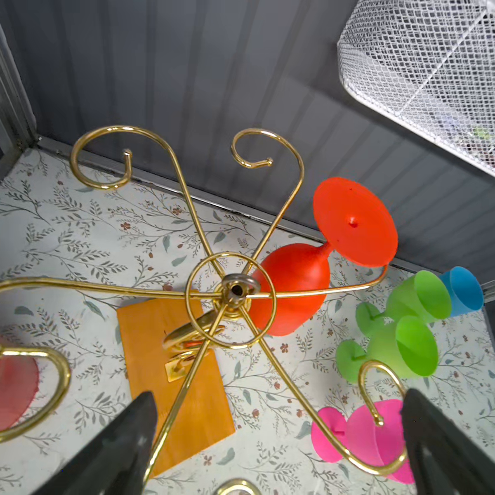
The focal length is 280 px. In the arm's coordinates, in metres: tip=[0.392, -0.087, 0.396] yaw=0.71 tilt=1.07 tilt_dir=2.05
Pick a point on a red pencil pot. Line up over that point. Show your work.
Red pencil pot: at (1, 397)
Spot straight below the gripper: (173, 428)
Gap right in the picture ≈ -0.170 m
Gap up in the picture ≈ 0.023 m
Picture right, in the arm's axes = (cos(yaw), sin(yaw)) = (cos(0.71), sin(0.71)) = (0.758, 0.652)
Picture up, in the arm's axes = (-sin(yaw), cos(yaw)) = (-0.652, 0.758)
Move = gap right × picture right + gap up × picture up = -0.170 × (0.758, 0.652) + 0.023 × (-0.652, 0.758) = (-0.144, -0.093) m
New position = tip + move = (0.392, -0.087) + (-0.144, -0.093) = (0.248, -0.180) m
Distance to move = √((-0.144)² + (-0.093)²) = 0.171 m
Lined up already (within 0.02 m)? 0.171 ≥ 0.02, so no
